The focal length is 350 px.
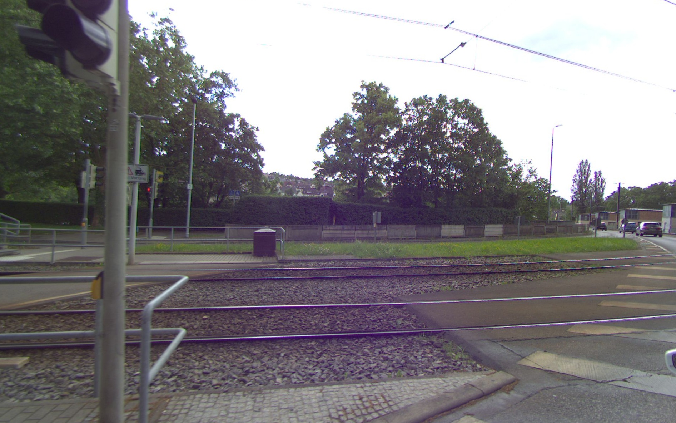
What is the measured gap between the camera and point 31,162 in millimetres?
31511

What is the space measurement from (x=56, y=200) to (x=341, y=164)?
81.9 feet

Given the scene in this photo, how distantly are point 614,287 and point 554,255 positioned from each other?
5978 millimetres

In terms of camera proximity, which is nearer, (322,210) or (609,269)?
(609,269)

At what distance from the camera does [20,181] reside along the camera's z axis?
3854cm

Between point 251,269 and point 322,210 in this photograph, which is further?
point 322,210

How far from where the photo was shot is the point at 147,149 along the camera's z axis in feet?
104

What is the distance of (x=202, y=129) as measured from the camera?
25.1m

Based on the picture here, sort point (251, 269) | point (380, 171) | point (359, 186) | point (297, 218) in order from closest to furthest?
point (251, 269) → point (297, 218) → point (359, 186) → point (380, 171)

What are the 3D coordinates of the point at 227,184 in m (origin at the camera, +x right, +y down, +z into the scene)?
(-8.10, -1.92, 25.98)

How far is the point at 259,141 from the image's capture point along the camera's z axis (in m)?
29.4

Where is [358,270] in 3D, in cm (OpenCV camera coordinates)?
(53, 148, 909)

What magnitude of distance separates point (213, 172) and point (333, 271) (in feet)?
66.1

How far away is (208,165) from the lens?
24.5 m

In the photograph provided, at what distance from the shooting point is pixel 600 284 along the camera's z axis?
7.68m

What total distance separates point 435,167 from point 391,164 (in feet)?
10.6

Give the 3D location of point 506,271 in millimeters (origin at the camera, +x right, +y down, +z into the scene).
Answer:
(4518, 1539, 9390)

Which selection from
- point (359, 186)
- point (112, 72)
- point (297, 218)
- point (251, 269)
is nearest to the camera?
point (112, 72)

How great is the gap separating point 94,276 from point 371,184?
25.4m

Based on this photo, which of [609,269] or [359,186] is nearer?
[609,269]

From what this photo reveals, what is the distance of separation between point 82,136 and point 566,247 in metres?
25.7

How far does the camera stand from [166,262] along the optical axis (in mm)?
9612

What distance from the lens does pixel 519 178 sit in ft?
122
